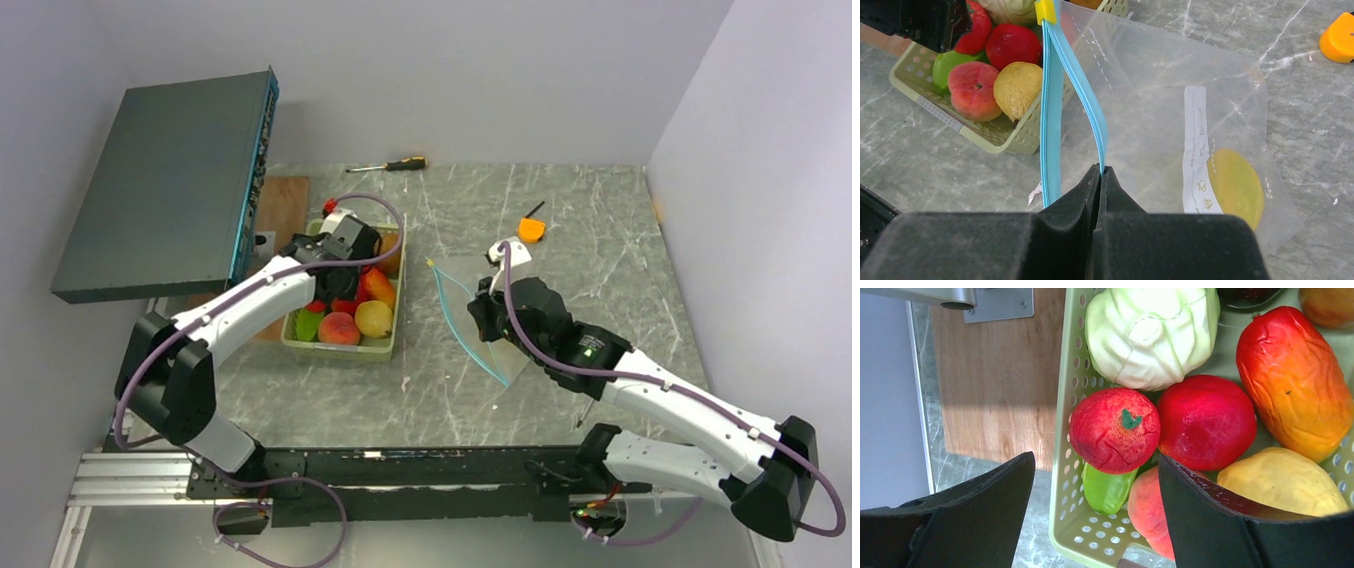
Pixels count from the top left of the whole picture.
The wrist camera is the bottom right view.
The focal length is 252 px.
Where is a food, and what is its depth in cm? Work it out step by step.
Position in the image: (1114, 430)
Edges: (1085, 461), (1145, 397)
Span in pixels = √((1145 - 1085)² + (461 - 397)²) = 88 px
Physical span ≈ 5.8 cm
Depth = focal length · physical span / span in pixels = 252 · 5.8 / 88 = 16.6 cm
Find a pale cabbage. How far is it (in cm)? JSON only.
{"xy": [1151, 332], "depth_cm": 13.8}
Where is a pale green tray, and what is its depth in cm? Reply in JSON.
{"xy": [1061, 463], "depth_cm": 20.4}
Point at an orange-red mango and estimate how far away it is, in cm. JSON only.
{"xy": [1294, 381], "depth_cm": 16.0}
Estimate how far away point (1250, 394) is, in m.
0.18
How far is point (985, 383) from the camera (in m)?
0.31
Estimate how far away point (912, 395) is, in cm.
40.7
